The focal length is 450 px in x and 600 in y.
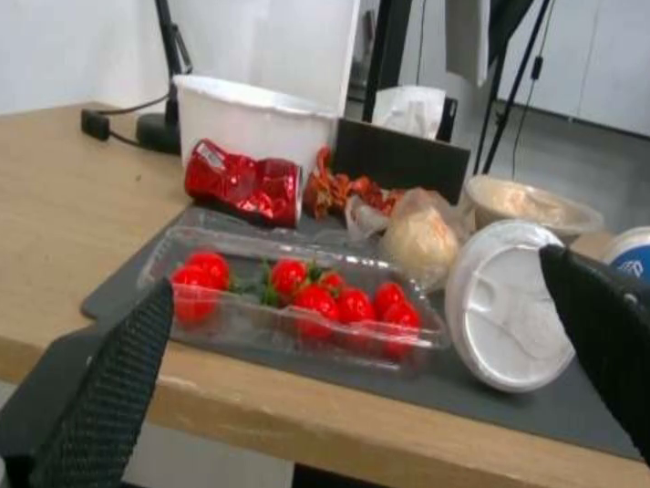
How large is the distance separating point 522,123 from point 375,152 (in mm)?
2406

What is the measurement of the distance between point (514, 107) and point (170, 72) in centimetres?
236.0

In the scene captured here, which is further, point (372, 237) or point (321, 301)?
point (372, 237)

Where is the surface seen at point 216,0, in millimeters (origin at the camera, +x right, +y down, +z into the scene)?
(-195, -330, 793)

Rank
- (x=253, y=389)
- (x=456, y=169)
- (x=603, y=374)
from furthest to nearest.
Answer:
(x=456, y=169) > (x=253, y=389) > (x=603, y=374)

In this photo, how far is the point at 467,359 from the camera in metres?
0.29

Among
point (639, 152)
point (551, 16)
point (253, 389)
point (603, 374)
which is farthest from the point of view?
point (639, 152)

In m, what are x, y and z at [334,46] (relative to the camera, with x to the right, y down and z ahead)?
(0.016, -0.251, 0.752)

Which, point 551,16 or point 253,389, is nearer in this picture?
point 253,389

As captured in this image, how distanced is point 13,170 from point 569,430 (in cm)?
52.2

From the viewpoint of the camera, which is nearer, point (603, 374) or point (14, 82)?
point (603, 374)

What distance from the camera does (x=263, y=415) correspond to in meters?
0.23

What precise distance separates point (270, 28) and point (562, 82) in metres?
2.23

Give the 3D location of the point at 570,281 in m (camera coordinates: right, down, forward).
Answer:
(0.057, 0.007, 0.104)

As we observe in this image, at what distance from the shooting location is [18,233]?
334 millimetres

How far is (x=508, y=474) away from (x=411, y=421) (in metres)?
0.05

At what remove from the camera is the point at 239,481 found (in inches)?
40.27

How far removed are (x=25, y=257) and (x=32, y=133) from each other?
13.19 inches

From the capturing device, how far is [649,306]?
0.273ft

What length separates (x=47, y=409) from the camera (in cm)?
7.0

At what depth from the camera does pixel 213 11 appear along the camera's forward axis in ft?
2.62

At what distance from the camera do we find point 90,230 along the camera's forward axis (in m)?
0.37

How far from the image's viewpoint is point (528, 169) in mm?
2877
